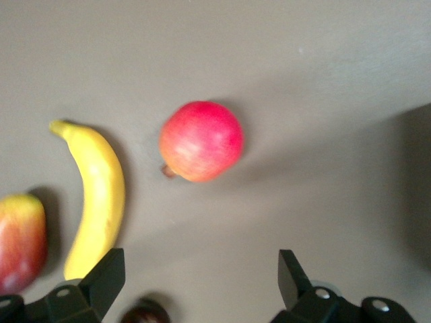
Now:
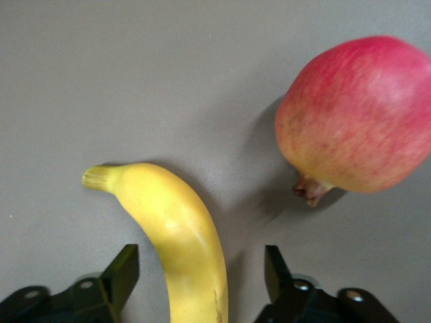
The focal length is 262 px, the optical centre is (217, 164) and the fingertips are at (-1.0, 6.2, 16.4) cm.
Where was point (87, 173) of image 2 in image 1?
[53, 123]
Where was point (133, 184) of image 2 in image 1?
[79, 140]
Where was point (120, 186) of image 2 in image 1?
[71, 138]
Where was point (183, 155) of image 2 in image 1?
[116, 128]
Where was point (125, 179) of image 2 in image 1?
[75, 135]
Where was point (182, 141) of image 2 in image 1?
[117, 120]
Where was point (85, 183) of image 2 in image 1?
[50, 129]
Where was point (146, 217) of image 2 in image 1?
[81, 161]
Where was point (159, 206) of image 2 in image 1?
[90, 158]
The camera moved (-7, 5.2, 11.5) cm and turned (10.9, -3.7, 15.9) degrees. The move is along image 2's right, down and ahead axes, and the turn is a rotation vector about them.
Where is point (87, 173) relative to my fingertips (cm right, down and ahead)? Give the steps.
In image 1: (53, 123)
Lens distortion: small
Corrected for the turn = (53, 123) rotated by (-10.9, 3.7, -15.9) degrees = (77, 216)
Parallax in y = 216 - 173 = 43 px
Pixels from centre = 216 - 164 = 52 px
Depth = (focal length * move down - pixels from centre * move ahead) / parallax = (262 * 5.2 - 52 * 11.5) / 43 = (1362.4 - 598) / 43 = 764.4 / 43 = 17.8 cm
Right of the camera = (x - centre x) * depth / focal length = (87 - 217) * 17.8 / 262 = -8.8 cm
Down from the camera = (y - centre y) * depth / focal length = (173 - 164) * 17.8 / 262 = 0.6 cm
Offset = (right, down, depth) - fingertips = (-8.8, 0.6, 17.8) - (-1.0, 6.2, 16.4) = (-7.8, -5.6, 1.4) cm
Between the fingers? no
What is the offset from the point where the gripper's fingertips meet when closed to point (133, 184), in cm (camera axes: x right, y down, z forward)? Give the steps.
In image 1: (79, 140)
Lens distortion: small
Corrected for the turn = (79, 140) rotated by (-10.9, 3.7, -15.9) degrees = (104, 225)
Parallax in y = 225 - 184 = 41 px
Pixels from centre = 225 - 164 = 61 px
Depth = (focal length * move down - pixels from centre * move ahead) / parallax = (262 * 5.2 - 61 * 11.5) / 41 = (1362.4 - 701.5) / 41 = 660.9 / 41 = 16.1 cm
Right of the camera = (x - centre x) * depth / focal length = (133 - 217) * 16.1 / 262 = -5.2 cm
Down from the camera = (y - centre y) * depth / focal length = (184 - 164) * 16.1 / 262 = 1.2 cm
Offset = (right, down, depth) - fingertips = (-5.2, 1.2, 16.1) - (-1.0, 6.2, 16.4) = (-4.2, -5.0, -0.3) cm
Between the fingers? no
